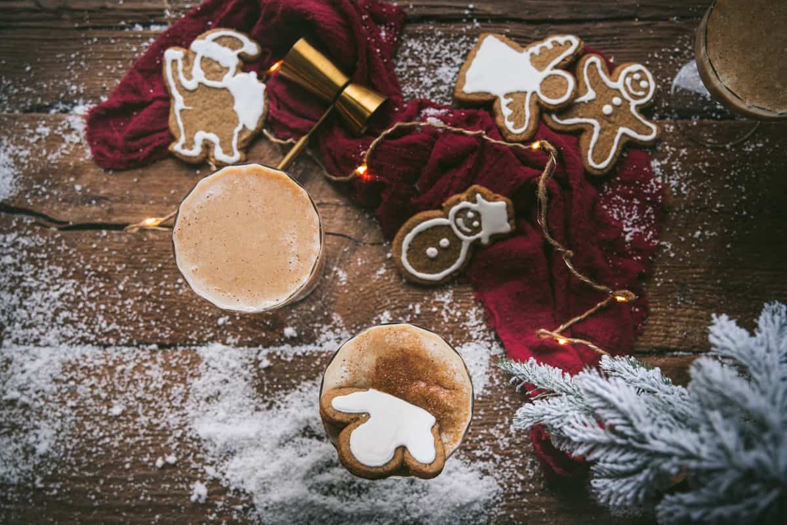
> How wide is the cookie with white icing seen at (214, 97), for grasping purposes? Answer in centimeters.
5.6 cm, roughly.
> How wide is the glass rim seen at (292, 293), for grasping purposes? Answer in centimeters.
8.1 cm, roughly.
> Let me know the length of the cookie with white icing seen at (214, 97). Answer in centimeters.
Around 8.0 cm, longest side.
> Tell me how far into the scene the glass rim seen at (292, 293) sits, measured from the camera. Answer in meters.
I'd say 0.313 m.
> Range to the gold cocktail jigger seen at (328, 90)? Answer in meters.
Maybe 0.346 m.
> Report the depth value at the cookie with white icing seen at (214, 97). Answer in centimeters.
About 35.6 cm.
